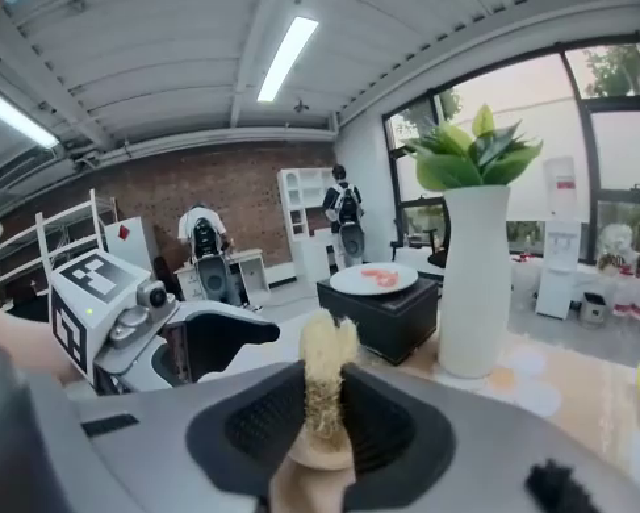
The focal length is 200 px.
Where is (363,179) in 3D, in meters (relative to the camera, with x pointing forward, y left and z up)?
(3.291, -0.748, 1.349)

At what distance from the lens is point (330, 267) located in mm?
3424

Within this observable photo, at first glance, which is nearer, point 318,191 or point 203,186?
point 203,186

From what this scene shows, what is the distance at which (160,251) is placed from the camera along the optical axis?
100.36 inches

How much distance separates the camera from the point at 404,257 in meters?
2.854

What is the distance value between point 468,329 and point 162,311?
1.062 ft

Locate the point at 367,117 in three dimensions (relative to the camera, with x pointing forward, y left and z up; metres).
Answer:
(2.823, -0.748, 2.275)

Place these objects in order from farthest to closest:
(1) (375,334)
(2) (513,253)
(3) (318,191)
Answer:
1. (3) (318,191)
2. (2) (513,253)
3. (1) (375,334)

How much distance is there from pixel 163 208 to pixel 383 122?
366.1 cm

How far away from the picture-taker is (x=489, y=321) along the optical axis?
0.565 ft

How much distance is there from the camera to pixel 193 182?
8.817 feet

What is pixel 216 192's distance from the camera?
2862 mm

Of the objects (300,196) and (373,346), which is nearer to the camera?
(373,346)

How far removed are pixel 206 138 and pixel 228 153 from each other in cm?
45.4

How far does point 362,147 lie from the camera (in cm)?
311.3

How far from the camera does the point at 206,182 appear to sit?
2.780 metres

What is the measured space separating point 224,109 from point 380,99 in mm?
2314

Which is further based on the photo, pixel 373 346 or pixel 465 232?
pixel 373 346

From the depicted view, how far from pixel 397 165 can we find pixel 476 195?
3.217 metres

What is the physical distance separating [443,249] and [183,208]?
3585 millimetres

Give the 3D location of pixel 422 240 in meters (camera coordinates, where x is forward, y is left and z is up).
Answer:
(2.818, -1.572, 0.263)

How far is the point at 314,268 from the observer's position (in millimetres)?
3140

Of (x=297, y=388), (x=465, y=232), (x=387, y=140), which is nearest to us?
(x=297, y=388)
